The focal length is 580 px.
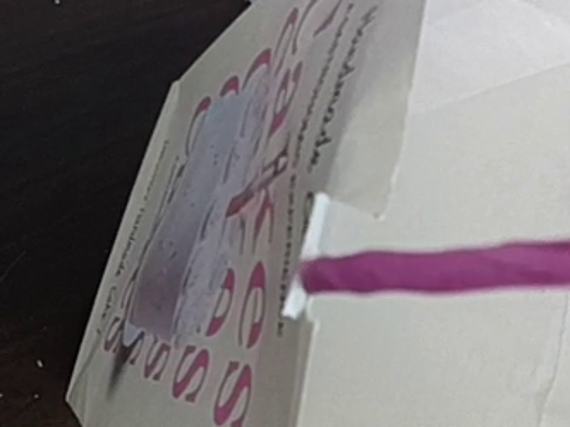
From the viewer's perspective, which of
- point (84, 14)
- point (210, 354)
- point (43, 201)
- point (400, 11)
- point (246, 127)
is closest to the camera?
point (400, 11)

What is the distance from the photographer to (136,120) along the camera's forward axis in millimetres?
424

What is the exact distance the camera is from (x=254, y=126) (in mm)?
148

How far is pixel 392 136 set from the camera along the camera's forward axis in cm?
10.3

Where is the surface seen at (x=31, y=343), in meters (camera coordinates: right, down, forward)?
(-0.165, 0.084, 0.345)

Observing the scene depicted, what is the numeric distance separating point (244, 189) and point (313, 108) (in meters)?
0.030

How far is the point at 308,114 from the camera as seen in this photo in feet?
0.401

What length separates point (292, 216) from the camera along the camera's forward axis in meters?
0.112

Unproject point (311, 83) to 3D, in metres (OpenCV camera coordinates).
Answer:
(0.006, -0.029, 0.126)

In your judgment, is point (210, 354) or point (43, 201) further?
point (43, 201)

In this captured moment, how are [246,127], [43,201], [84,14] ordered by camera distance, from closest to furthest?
[246,127] → [43,201] → [84,14]

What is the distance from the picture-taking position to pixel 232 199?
14.6cm

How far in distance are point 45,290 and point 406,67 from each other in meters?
0.324

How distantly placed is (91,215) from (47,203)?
1.35 inches

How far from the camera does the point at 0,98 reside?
406 mm

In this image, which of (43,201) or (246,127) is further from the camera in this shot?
(43,201)

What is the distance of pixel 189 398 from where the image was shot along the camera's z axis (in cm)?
13.3

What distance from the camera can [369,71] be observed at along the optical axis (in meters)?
0.107

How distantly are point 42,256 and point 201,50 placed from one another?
0.212 metres

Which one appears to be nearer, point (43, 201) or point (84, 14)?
point (43, 201)

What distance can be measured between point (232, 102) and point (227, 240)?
0.167 ft

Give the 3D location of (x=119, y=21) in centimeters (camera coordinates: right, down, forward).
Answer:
(-13.9, -16.3, 45.7)
